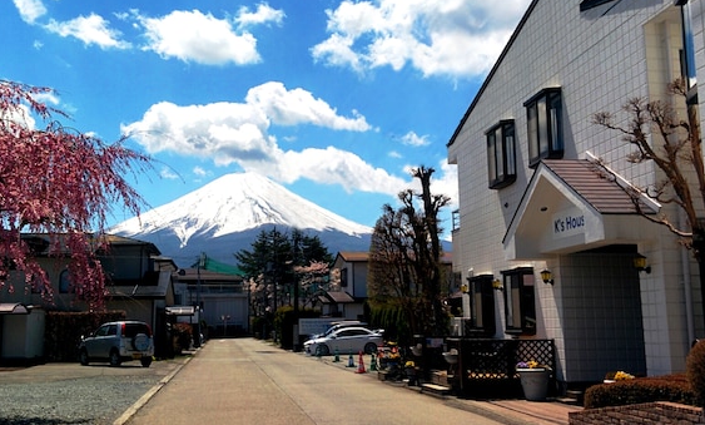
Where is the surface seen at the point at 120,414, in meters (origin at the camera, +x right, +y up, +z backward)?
(-4.59, -3.99, -14.51)

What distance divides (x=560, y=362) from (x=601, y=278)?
6.43 ft

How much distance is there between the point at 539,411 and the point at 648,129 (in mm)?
5493

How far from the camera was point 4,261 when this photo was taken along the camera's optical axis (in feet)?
35.5

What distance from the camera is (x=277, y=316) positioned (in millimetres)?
58753

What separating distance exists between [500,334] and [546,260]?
4246 mm

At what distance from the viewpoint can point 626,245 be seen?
1386 cm

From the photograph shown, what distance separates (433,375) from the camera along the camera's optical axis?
62.6 ft

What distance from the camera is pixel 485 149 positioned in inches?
813

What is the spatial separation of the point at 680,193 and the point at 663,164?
1.72 feet

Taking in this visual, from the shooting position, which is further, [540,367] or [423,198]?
[423,198]

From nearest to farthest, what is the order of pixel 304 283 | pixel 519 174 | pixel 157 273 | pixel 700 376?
pixel 700 376 → pixel 519 174 → pixel 157 273 → pixel 304 283

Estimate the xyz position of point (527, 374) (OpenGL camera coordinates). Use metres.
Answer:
(3.65, -3.36, -15.32)

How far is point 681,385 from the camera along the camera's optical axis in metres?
9.38

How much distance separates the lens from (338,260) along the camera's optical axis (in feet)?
218

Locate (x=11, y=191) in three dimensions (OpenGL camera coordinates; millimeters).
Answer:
(-4302, 269, -9215)

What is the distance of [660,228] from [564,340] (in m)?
3.83

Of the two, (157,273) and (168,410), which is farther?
(157,273)

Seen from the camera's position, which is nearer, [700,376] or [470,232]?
[700,376]

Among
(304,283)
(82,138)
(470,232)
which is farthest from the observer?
(304,283)

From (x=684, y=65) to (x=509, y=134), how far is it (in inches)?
260

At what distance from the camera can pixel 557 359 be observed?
1559cm

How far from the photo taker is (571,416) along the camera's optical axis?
1086cm
